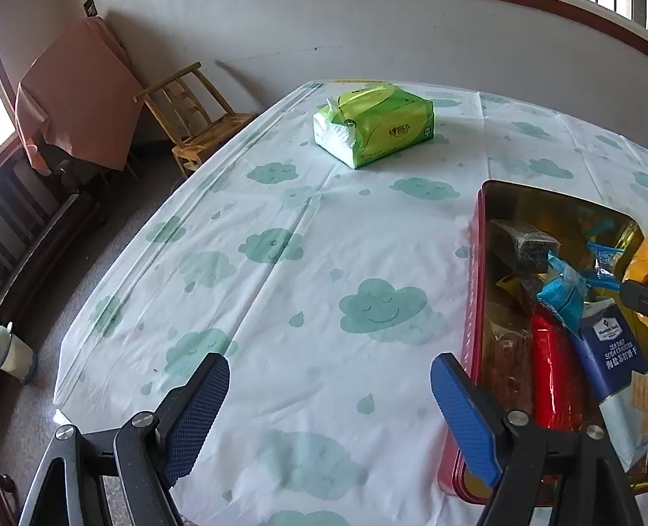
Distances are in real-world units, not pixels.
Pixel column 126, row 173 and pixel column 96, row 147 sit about 47.6 centimeters from each other.
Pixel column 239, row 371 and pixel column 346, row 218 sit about 16.8 centimeters from each other.
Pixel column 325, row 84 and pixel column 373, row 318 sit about 56.9 centimeters from each other.
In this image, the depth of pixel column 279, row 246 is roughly 27.9 centimeters.
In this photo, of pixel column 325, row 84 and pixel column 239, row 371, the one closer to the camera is pixel column 239, row 371.
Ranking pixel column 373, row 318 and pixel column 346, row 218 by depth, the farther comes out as pixel column 346, row 218.
